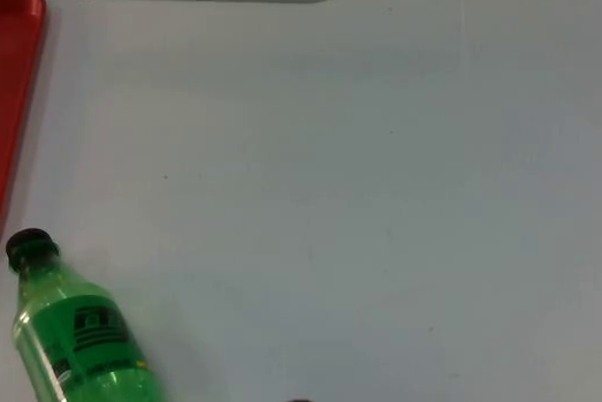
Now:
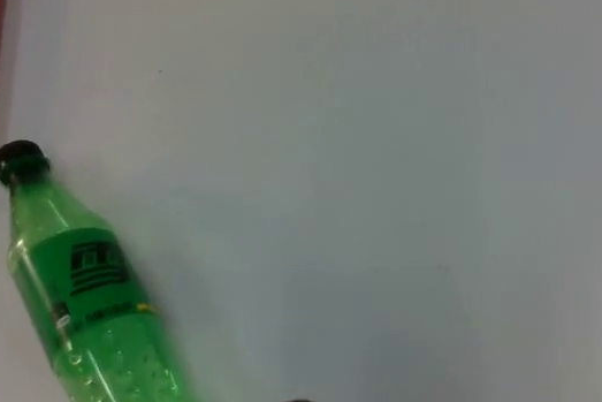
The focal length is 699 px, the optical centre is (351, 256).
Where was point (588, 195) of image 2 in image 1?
[561, 260]
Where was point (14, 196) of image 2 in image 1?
[22, 276]
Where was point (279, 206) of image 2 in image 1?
[271, 283]
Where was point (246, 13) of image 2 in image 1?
[240, 131]
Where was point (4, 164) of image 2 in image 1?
[15, 249]
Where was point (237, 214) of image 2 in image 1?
[232, 292]
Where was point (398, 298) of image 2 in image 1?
[388, 358]
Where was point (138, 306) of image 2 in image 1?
[137, 363]
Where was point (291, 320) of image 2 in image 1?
[285, 383]
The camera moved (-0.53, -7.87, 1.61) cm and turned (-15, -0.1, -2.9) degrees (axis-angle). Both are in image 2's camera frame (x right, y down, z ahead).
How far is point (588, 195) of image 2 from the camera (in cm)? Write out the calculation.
Match in image 1: (561, 260)
Lens distortion: small
Without the rotation = (561, 260) rotated by (15, 0.1, 2.9) degrees = (573, 84)
Parallax in y = 84 - 195 = -111 px
Pixels from centre = 84 - 256 = -172 px
Depth = (focal length * move down - pixels from centre * move ahead) / parallax = (699 * (-7.87) - (-172) * 1.61) / (-111) = (-5501.13 - (-276.92)) / (-111) = -5224.21 / (-111) = 47.1 cm
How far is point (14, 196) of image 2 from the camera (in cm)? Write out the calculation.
Match in image 1: (22, 276)
Lens distortion: small
Without the rotation = (22, 276) rotated by (15, 0.1, 2.9) degrees = (18, 73)
Parallax in y = 73 - 196 = -123 px
Pixels from centre = 73 - 256 = -183 px
Depth = (focal length * move down - pixels from centre * move ahead) / parallax = (699 * (-7.87) - (-183) * 1.61) / (-123) = (-5501.13 - (-294.63)) / (-123) = -5206.5 / (-123) = 42.3 cm
